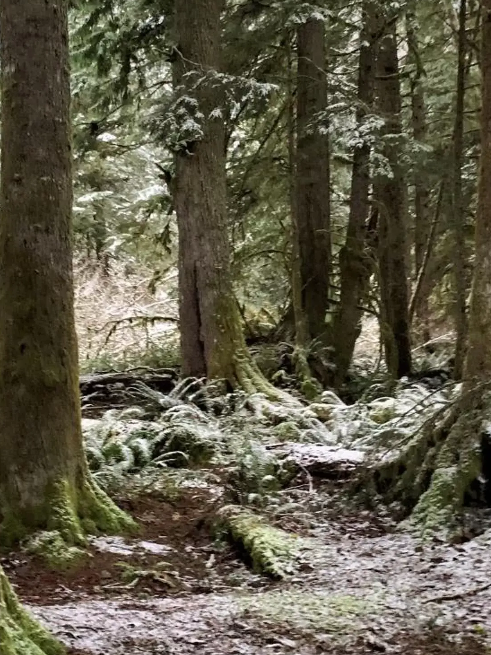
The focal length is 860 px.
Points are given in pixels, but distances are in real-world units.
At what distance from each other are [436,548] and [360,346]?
50.8ft

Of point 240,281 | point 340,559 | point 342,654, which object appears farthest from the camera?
point 240,281

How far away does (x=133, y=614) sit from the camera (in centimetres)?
482

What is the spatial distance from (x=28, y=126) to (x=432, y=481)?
4076mm

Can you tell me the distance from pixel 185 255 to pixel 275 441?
114 inches

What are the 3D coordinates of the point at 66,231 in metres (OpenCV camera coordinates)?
(-1.36, -0.72, 6.47)

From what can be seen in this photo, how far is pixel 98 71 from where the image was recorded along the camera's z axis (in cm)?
1169

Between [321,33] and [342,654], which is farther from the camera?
[321,33]

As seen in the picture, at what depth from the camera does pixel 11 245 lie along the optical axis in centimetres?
633

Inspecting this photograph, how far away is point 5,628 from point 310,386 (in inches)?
346

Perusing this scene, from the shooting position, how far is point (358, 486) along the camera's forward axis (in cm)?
756

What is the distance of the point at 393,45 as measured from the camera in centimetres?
1354

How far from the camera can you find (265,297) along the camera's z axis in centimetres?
1743

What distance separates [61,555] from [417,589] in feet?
7.84

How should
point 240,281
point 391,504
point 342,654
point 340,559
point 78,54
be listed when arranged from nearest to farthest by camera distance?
point 342,654 → point 340,559 → point 391,504 → point 78,54 → point 240,281

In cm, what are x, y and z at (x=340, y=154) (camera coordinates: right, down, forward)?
(139, -256, 1336)

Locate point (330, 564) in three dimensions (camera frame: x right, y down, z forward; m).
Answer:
(0.59, 1.66, 5.97)

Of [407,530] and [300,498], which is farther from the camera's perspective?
[300,498]

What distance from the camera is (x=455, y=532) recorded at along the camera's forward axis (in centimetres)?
626

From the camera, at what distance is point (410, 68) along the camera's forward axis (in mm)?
15064

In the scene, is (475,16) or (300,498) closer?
(300,498)

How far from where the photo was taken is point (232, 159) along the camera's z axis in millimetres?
14937

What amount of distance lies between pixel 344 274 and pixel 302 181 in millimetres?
1556
